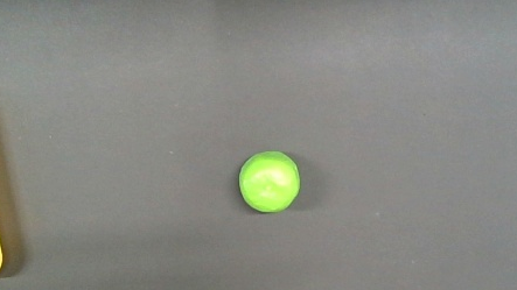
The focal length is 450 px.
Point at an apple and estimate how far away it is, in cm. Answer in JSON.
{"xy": [269, 182], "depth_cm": 54.7}
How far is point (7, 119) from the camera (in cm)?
60.8
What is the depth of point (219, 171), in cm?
61.6
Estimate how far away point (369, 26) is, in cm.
57.7
